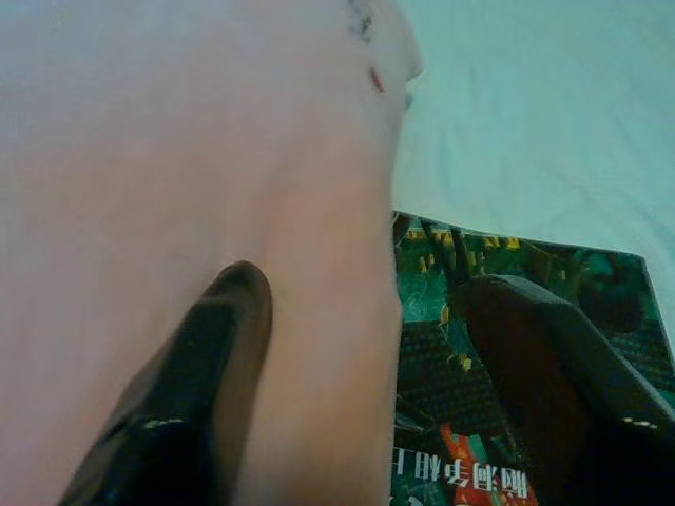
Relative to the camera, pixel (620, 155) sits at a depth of 31 cm.
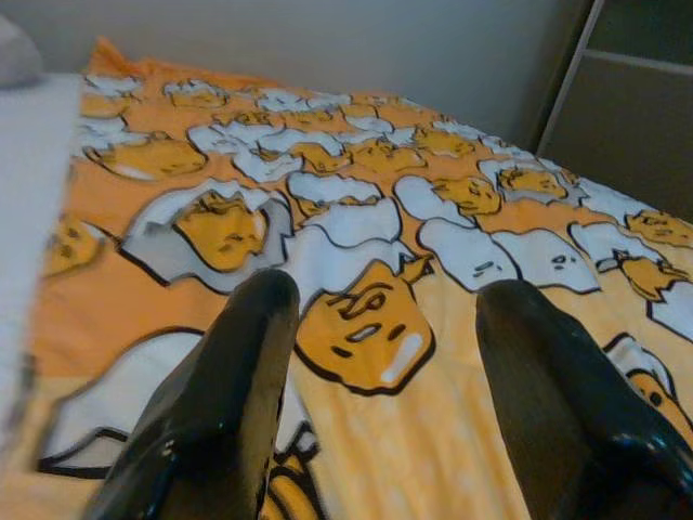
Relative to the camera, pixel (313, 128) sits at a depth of 79 cm.
